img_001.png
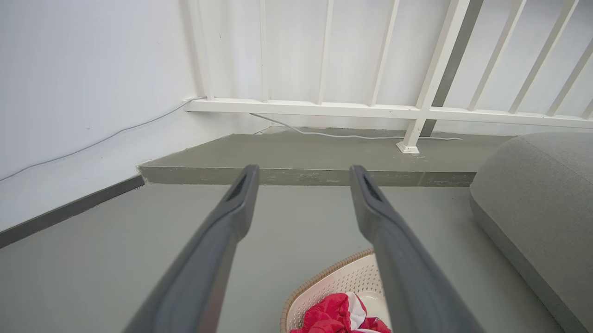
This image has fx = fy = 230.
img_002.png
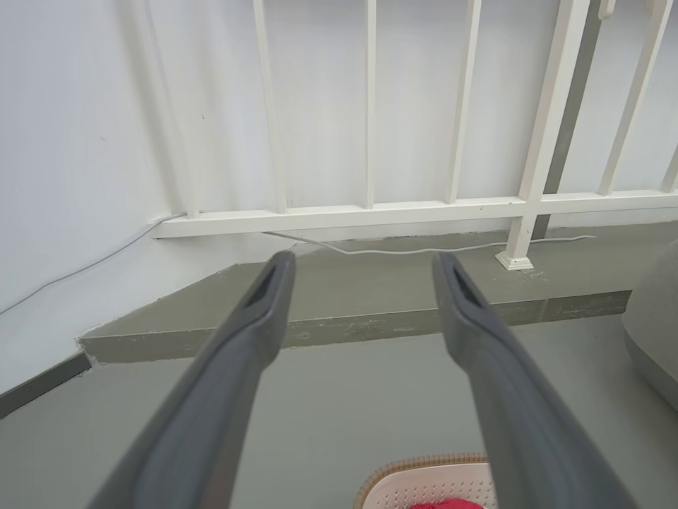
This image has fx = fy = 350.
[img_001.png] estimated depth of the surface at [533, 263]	483 mm
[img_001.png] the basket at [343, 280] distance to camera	448 mm
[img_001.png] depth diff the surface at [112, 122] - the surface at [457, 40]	-230 mm
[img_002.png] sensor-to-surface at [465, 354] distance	83 mm
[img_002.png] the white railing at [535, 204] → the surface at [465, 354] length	849 mm
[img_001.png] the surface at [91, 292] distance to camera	493 mm
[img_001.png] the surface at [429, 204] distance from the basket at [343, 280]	501 mm
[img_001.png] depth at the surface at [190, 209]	717 mm
